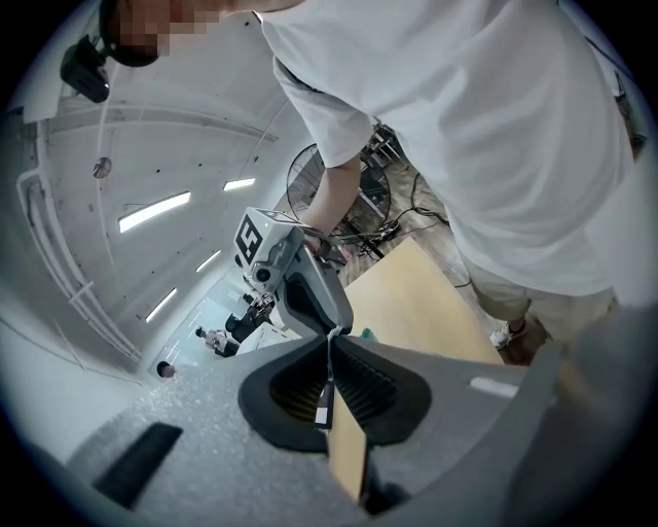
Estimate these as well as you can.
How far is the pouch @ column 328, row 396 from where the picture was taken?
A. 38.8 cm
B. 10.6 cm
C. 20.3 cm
A. 38.8 cm
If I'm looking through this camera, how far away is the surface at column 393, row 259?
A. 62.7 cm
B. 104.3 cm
A. 62.7 cm
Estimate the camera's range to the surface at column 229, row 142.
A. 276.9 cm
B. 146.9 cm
A. 276.9 cm
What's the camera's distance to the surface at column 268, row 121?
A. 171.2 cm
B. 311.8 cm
B. 311.8 cm
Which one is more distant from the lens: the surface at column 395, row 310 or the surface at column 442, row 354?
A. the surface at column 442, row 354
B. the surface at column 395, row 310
B. the surface at column 395, row 310
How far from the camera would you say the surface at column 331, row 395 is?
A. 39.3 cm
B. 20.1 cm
A. 39.3 cm
